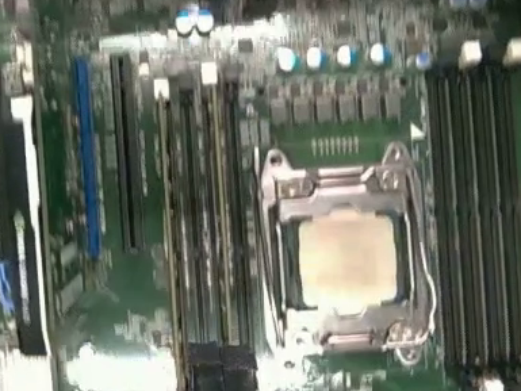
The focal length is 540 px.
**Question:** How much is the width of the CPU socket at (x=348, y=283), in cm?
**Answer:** about 7 cm

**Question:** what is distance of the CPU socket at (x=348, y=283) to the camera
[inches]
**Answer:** about 9 in

